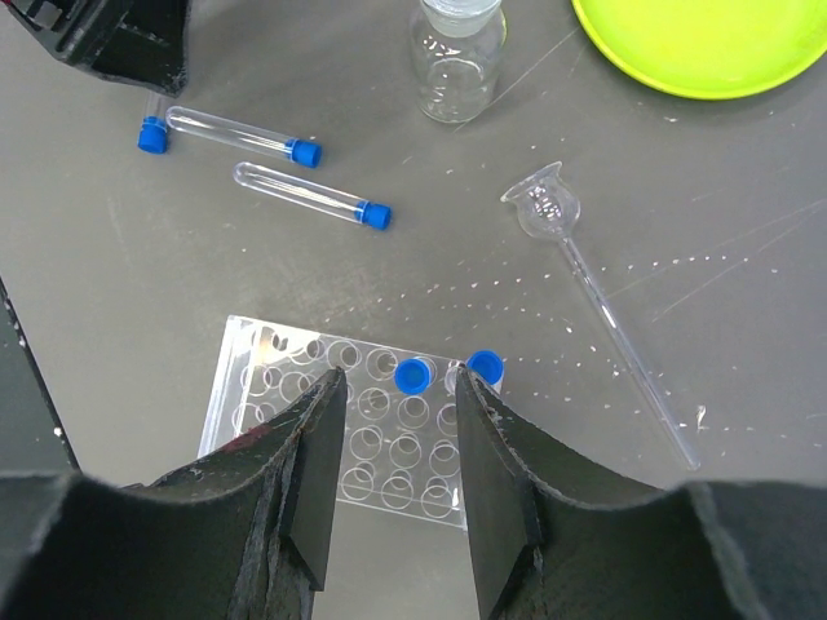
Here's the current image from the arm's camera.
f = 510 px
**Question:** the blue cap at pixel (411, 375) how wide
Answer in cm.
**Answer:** 1.3 cm

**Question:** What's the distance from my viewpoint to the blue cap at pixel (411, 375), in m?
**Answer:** 0.185 m

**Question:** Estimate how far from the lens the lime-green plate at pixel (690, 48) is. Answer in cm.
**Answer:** 27.2 cm

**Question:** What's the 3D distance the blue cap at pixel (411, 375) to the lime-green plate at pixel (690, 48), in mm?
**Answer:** 241 mm

